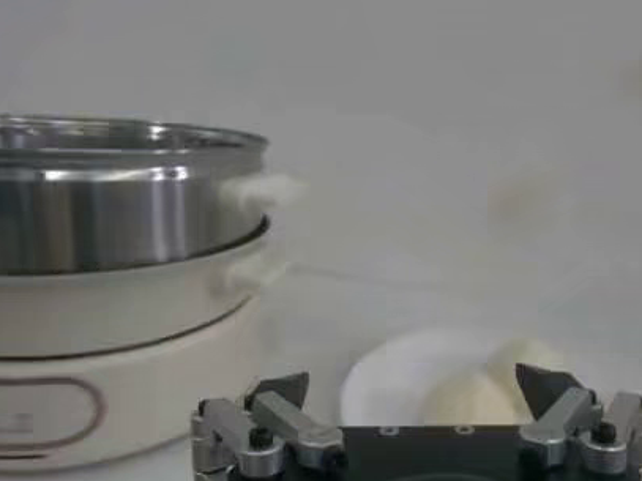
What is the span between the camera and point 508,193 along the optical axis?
66.3 centimetres

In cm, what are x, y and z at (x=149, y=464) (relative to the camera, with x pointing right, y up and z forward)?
(-12.3, -16.2, 38.8)

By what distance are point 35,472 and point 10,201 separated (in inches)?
7.64

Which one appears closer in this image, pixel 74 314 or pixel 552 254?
pixel 74 314

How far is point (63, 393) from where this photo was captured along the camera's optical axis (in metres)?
0.324

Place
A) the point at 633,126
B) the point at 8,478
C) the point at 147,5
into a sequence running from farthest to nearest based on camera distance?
the point at 147,5 → the point at 633,126 → the point at 8,478

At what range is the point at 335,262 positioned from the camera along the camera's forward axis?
0.744 m

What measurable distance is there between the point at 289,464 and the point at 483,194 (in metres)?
0.584

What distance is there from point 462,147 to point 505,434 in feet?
1.836

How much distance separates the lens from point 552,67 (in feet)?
2.022

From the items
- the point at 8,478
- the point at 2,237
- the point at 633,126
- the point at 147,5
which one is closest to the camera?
the point at 2,237

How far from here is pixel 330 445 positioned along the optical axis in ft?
0.477

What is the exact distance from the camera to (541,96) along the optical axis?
627mm

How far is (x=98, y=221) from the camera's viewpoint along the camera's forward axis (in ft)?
0.993

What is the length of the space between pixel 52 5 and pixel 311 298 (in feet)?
1.740

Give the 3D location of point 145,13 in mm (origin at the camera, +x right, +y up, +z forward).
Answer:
(-230, 302, 737)

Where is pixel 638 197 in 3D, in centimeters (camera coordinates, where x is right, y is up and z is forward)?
(40.8, 5.6, 62.3)

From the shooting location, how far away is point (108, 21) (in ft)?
2.475

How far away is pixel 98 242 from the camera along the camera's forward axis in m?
0.305

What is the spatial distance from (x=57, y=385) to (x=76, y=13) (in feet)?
2.014

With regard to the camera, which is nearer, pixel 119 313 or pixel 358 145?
pixel 119 313

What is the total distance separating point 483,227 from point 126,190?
497 millimetres

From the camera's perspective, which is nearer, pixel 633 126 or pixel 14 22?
pixel 633 126
